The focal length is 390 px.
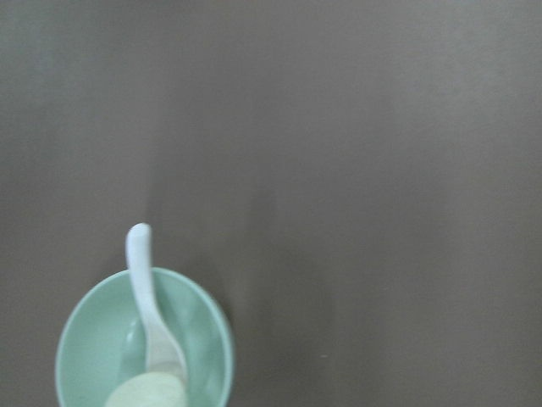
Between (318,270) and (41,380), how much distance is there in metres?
0.266

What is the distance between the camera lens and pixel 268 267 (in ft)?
1.058

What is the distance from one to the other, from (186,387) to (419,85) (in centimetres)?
30.9

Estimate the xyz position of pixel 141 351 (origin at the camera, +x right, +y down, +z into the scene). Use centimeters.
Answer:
(-11.0, 12.5, 32.9)

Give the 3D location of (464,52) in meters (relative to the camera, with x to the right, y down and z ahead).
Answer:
(0.158, -0.123, 0.321)

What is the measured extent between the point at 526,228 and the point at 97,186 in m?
0.364

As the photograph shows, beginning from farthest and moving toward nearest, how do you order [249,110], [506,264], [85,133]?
1. [85,133]
2. [249,110]
3. [506,264]

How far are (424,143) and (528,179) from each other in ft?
0.260

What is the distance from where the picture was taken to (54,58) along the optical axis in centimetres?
41.2

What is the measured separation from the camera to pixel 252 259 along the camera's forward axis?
0.326 metres

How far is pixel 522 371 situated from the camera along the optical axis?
0.889ft

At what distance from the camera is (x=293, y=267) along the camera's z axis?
12.53 inches

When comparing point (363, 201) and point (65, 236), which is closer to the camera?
point (363, 201)

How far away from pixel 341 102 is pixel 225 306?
198mm

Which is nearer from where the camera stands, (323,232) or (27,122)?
(323,232)

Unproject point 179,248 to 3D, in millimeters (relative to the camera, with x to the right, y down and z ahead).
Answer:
(-81, 40, 342)

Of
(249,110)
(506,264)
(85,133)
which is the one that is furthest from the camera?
(85,133)

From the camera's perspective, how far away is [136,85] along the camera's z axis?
383 mm

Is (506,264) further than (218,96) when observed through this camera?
No

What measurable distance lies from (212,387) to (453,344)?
0.185 m

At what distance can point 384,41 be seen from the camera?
33.8cm

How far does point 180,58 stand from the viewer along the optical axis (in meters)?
0.378

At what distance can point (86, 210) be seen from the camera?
0.369 m
